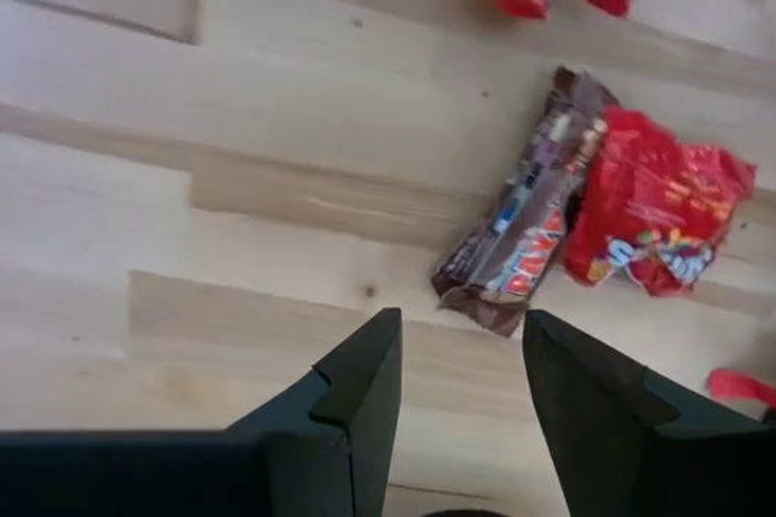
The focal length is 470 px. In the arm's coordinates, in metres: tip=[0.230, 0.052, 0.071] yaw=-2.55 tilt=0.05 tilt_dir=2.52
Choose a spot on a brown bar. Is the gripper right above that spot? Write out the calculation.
Brown bar: at (528, 216)
Spot straight below the gripper: (454, 219)
Gap right in the picture ≈ 0.024 m
Gap up in the picture ≈ 0.008 m
Picture right, in the arm's axes = (cos(yaw), sin(yaw)) = (cos(-2.55), sin(-2.55)) = (-0.830, -0.558)
Picture up, in the arm's axes = (-sin(yaw), cos(yaw)) = (0.558, -0.830)
Move = gap right × picture right + gap up × picture up = 0.024 × (-0.830, -0.558) + 0.008 × (0.558, -0.830) = (-0.015, -0.020) m
Target = tip + move = (0.230, 0.052) + (-0.015, -0.020) = (0.215, 0.032) m
Distance to move = √((-0.015)² + (-0.020)²) = 0.025 m
Lined up (within 0.02 m)? 0.025 ≥ 0.02, so no
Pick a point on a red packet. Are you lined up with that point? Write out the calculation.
Red packet: at (657, 208)
Spot straight below the gripper: (454, 219)
Gap right in the picture ≈ 0.068 m
Gap up in the picture ≈ 0.011 m
Picture right, in the arm's axes = (cos(yaw), sin(yaw)) = (cos(-2.55), sin(-2.55)) = (-0.830, -0.558)
Picture up, in the arm's axes = (-sin(yaw), cos(yaw)) = (0.558, -0.830)
Move = gap right × picture right + gap up × picture up = 0.068 × (-0.830, -0.558) + 0.011 × (0.558, -0.830) = (-0.050, -0.047) m
Target = tip + move = (0.230, 0.052) + (-0.050, -0.047) = (0.180, 0.005) m
Distance to move = √((-0.050)² + (-0.047)²) = 0.069 m
Lined up (within 0.02 m)? 0.069 ≥ 0.02, so no
